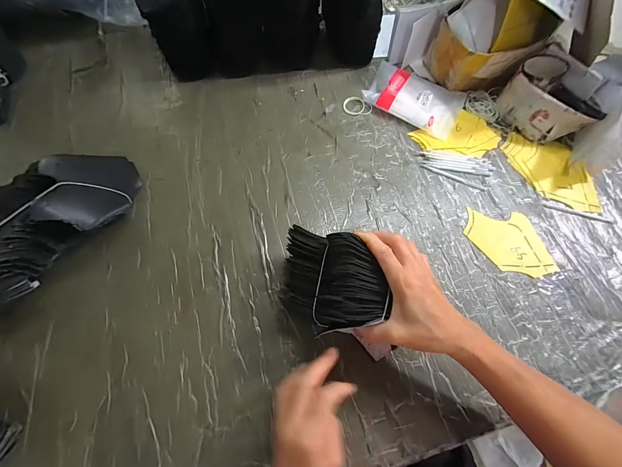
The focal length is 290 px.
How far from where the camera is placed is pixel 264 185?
0.469 metres

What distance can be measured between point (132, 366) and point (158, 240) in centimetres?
16.9

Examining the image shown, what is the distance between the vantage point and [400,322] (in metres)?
0.295

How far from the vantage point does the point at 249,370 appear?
1.186ft

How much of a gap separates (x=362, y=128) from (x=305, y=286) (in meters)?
0.326

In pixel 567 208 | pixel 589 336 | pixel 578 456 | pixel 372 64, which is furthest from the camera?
pixel 372 64

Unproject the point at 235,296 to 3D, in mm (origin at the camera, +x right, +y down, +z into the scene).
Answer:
(-105, 88, 397)

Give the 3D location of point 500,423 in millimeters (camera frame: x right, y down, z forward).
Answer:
(229, 230, 346)

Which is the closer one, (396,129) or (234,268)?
(234,268)

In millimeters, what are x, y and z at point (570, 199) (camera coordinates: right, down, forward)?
(427, -55, 471)

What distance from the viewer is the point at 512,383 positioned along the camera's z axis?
26.5 centimetres

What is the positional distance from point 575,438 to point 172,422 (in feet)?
1.330

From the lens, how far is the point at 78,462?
1.037 feet

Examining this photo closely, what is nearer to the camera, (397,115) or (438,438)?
(438,438)

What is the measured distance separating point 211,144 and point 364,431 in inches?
18.84

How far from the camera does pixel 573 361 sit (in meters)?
0.375

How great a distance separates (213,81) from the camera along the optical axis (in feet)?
1.779

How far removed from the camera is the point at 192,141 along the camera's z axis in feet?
1.615

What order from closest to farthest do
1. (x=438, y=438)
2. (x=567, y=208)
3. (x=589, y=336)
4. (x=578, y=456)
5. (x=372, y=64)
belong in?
(x=578, y=456), (x=438, y=438), (x=589, y=336), (x=567, y=208), (x=372, y=64)

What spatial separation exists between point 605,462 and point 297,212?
0.413 metres

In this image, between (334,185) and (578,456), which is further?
(334,185)

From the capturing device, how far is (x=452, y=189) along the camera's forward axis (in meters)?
0.476

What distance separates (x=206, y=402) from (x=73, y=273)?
254mm
